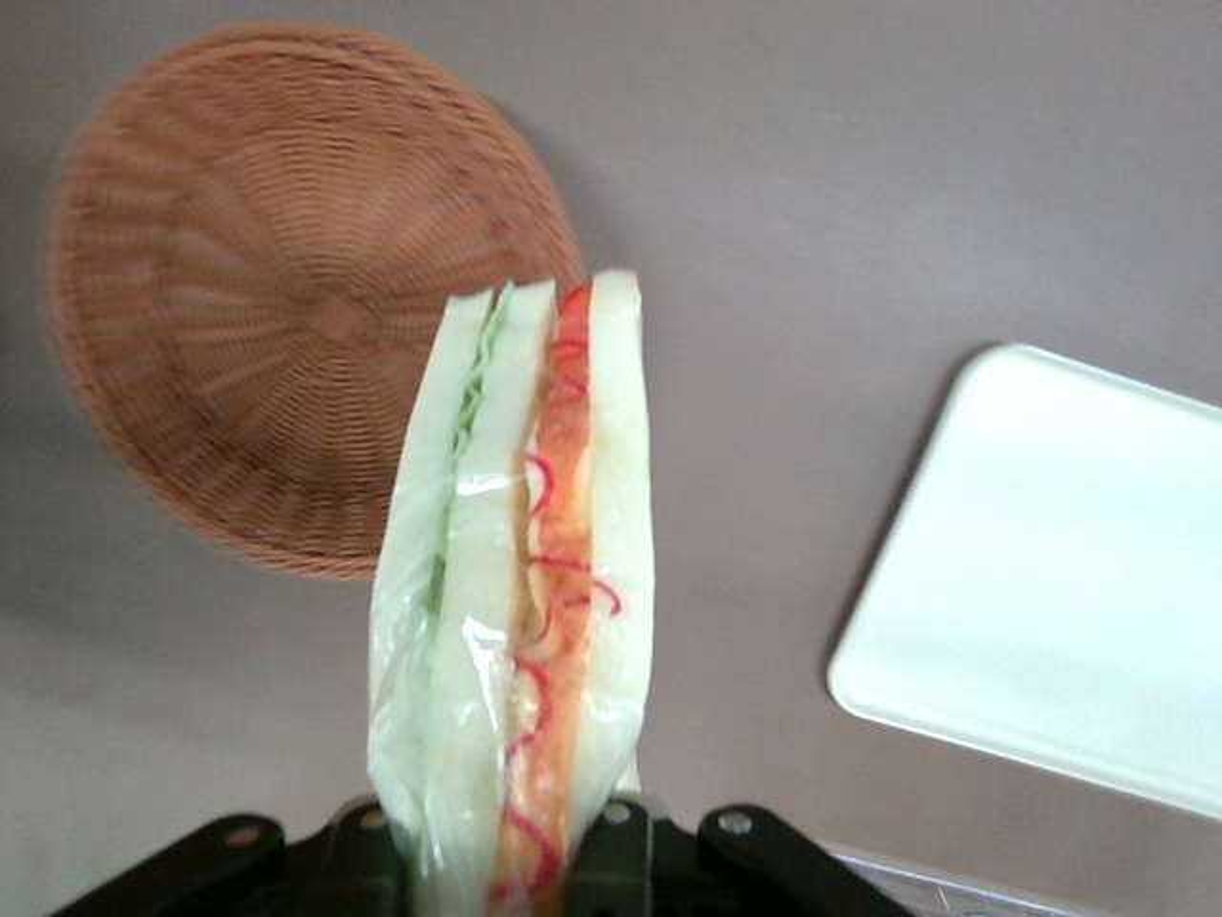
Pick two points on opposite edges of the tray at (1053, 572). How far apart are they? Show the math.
True size ≈ 27.3 cm
Opposite edges: (1017, 760), (1127, 378)
Size in pixels = √((1127 - 1017)² + (760 - 378)²) = 398 px
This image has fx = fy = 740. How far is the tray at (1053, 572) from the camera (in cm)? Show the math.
Distance = focal length · true size / size in pixels = 740 · 27.3 / 398 = 50.8 cm
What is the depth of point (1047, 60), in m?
0.40
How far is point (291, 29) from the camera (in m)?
0.35
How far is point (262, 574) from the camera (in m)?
0.50
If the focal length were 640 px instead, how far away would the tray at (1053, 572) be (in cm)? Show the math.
Distance = focal length · true size / size in pixels = 640 · 27.3 / 398 = 43.9 cm
